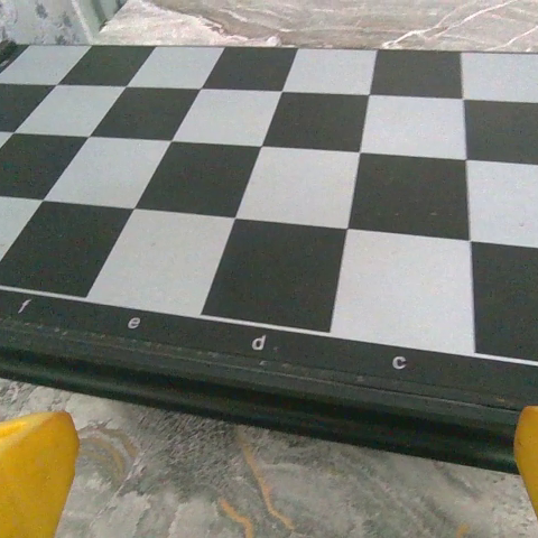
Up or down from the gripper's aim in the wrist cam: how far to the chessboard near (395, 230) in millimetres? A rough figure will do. Up 20 millimeters.
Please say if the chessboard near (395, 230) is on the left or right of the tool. Right.
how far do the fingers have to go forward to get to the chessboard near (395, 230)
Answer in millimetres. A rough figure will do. 69 millimeters.
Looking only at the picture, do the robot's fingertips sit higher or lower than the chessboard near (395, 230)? Lower.
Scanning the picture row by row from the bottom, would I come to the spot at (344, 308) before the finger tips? No.
